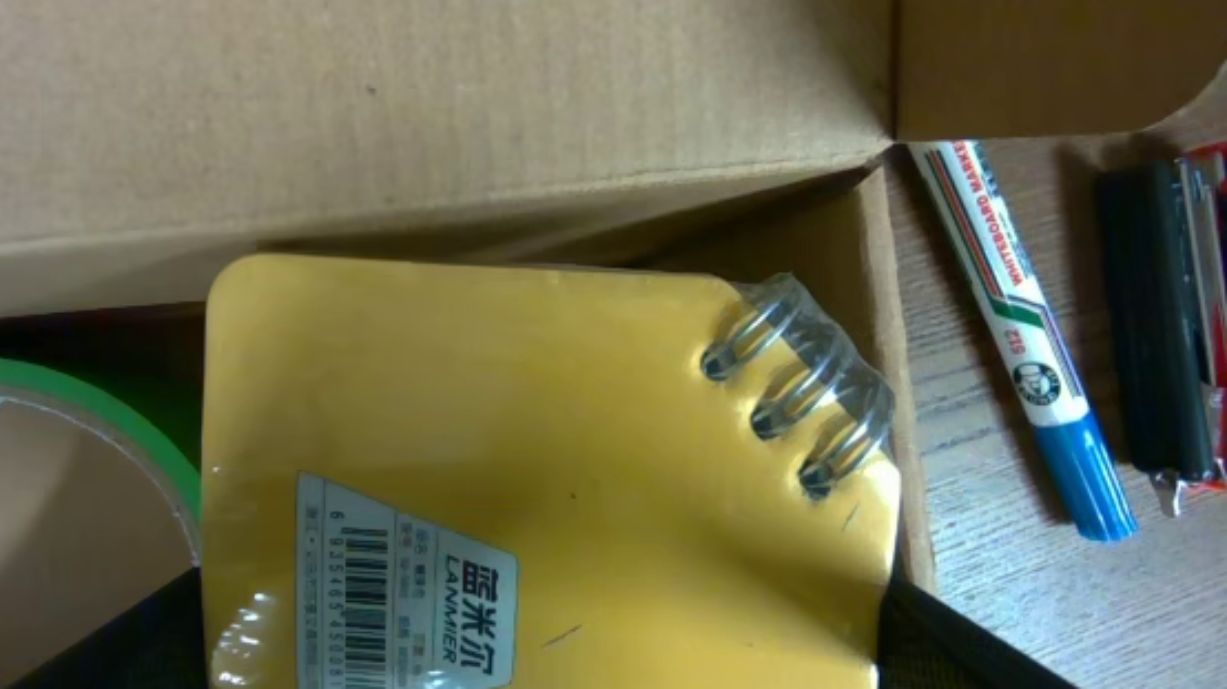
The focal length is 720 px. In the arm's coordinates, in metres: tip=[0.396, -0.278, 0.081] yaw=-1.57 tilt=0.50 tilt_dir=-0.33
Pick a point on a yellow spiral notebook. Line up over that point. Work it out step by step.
Yellow spiral notebook: pixel (552, 479)
Going straight down, the gripper lands at: (536, 601)
Error right in the image ≈ -0.001 m
Error up in the image ≈ 0.019 m
Image right, in the arm's axes = (cos(yaw), sin(yaw)) = (cos(-1.57), sin(-1.57)) = (0.001, -1.000)
Image up, in the arm's axes = (-sin(yaw), cos(yaw)) = (1.000, 0.001)
Move = error right * image right + error up * image up = -0.001 * (0.001, -1.000) + 0.019 * (1.000, 0.001) = (0.019, 0.001) m
New position = tip + move = (0.396, -0.278) + (0.019, 0.001) = (0.415, -0.277) m
Distance to move = sqrt(0.019^2 + 0.001^2) = 0.019 m
Lined up before moving (within 0.02 m)? 0.019 < 0.02, so yes
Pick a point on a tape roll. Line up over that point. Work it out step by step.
Tape roll: pixel (16, 490)
Going straight down, the gripper lands at: (536, 601)
Error right in the image ≈ -0.105 m
Error up in the image ≈ 0.001 m
Image right, in the arm's axes = (cos(yaw), sin(yaw)) = (cos(-1.57), sin(-1.57)) = (0.001, -1.000)
Image up, in the arm's axes = (-sin(yaw), cos(yaw)) = (1.000, 0.001)
Move = error right * image right + error up * image up = -0.105 * (0.001, -1.000) + 0.001 * (1.000, 0.001) = (0.001, 0.105) m
New position = tip + move = (0.396, -0.278) + (0.001, 0.105) = (0.397, -0.173) m
Distance to move = sqrt(0.001^2 + 0.105^2) = 0.105 m
Lined up before moving (within 0.02 m)? 0.105 >= 0.02, so no
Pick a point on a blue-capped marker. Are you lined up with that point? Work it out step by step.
Blue-capped marker: pixel (951, 160)
Going straight down, the gripper lands at: (536, 601)
Error right in the image ≈ 0.124 m
Error up in the image ≈ 0.086 m
Image right, in the arm's axes = (cos(yaw), sin(yaw)) = (cos(-1.57), sin(-1.57)) = (0.001, -1.000)
Image up, in the arm's axes = (-sin(yaw), cos(yaw)) = (1.000, 0.001)
Move = error right * image right + error up * image up = 0.124 * (0.001, -1.000) + 0.086 * (1.000, 0.001) = (0.086, -0.124) m
New position = tip + move = (0.396, -0.278) + (0.086, -0.124) = (0.482, -0.402) m
Distance to move = sqrt(0.086^2 + (-0.124)^2) = 0.151 m
Lined up (within 0.02 m)? 0.151 >= 0.02, so no
